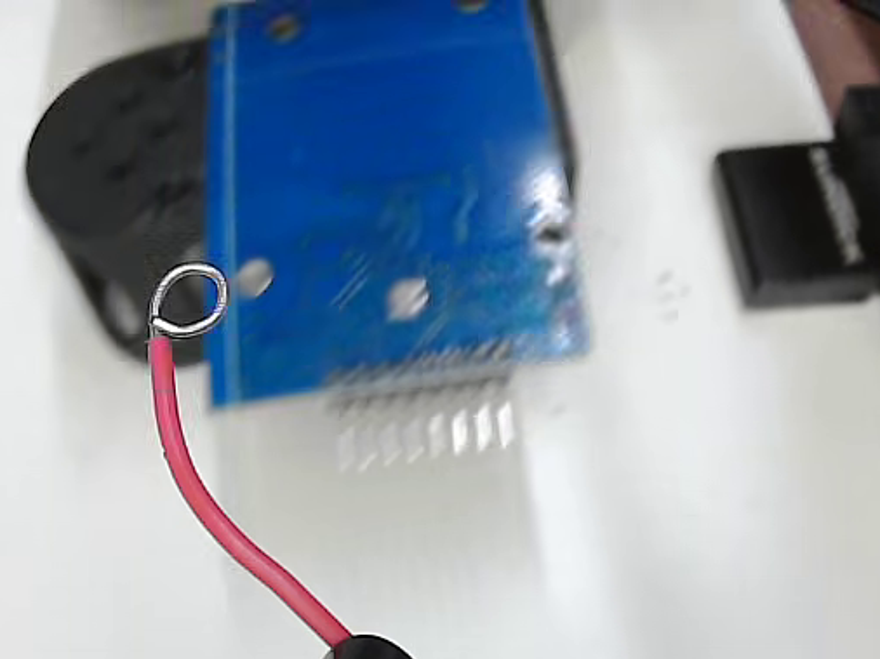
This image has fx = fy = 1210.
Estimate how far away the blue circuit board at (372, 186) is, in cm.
29.6
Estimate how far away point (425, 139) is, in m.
0.29
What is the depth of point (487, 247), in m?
0.28
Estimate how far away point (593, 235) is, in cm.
37.3
